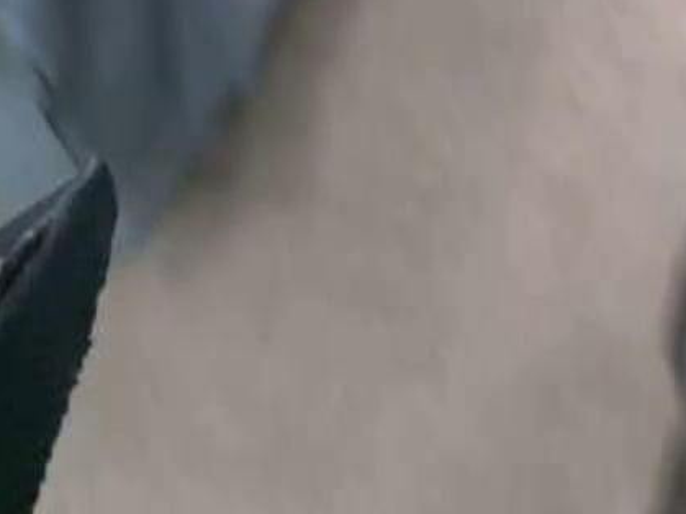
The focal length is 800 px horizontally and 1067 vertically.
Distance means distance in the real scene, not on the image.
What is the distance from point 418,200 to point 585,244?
0.143 metres

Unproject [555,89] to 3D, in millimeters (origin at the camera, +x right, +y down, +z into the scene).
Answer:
(207, -122, 765)

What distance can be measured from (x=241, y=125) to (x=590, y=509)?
0.406 meters

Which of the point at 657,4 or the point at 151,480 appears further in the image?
the point at 657,4

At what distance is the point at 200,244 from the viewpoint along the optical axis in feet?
2.221

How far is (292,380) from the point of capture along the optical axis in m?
0.601

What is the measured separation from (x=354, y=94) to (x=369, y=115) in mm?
30

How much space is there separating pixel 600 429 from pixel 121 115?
0.361 metres

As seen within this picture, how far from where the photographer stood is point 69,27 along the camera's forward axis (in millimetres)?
463

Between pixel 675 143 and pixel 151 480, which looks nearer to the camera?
pixel 151 480

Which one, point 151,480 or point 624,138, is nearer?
point 151,480

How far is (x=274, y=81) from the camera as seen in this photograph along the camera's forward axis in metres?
0.792

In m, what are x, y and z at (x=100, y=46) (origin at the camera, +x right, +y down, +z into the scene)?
(-0.146, -0.095, 0.484)

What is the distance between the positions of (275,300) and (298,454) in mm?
109

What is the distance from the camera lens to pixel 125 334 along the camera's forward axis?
0.633 metres

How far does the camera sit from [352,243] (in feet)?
2.200

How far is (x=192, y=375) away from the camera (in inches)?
23.94

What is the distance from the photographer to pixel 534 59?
79.3cm

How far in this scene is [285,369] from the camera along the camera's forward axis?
0.607 meters

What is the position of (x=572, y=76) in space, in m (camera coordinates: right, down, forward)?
(0.227, -0.134, 0.776)

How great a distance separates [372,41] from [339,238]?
21.4 centimetres
